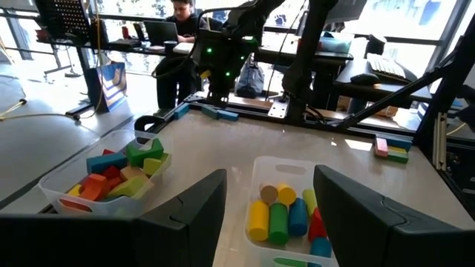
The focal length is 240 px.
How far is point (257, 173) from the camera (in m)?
0.431
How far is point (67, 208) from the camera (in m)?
0.359
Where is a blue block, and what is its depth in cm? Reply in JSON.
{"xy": [98, 163], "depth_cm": 41.4}
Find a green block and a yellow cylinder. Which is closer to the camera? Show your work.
Green block: pixel (137, 155), depth ≈ 42.8 cm
Yellow cylinder: pixel (257, 219), depth ≈ 37.4 cm
Comparison: 37.4 < 42.8
Closer: yellow cylinder
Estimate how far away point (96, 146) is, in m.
0.462
